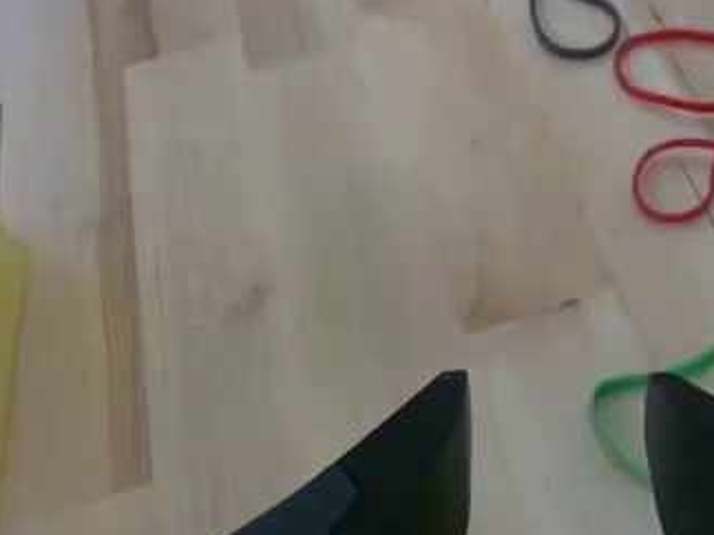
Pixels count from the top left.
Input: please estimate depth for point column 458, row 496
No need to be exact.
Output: 9 cm
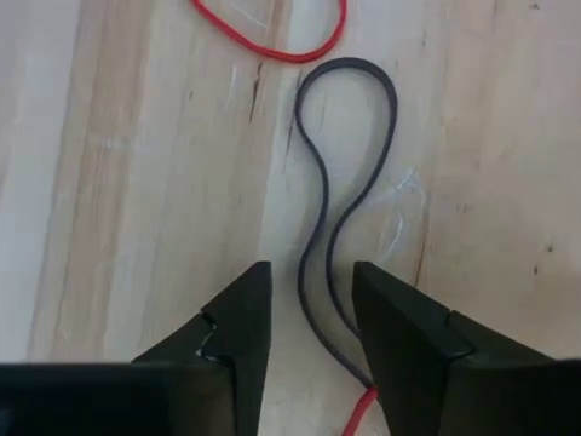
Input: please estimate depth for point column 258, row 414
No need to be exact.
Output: 9 cm
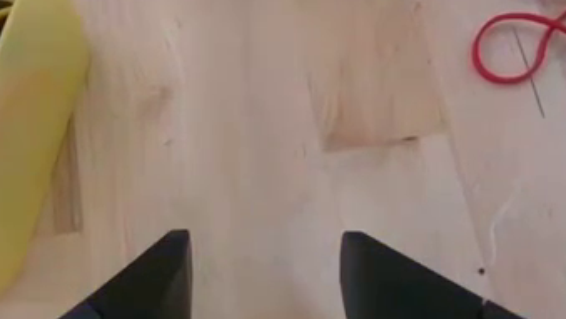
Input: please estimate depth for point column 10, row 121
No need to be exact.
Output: 15 cm
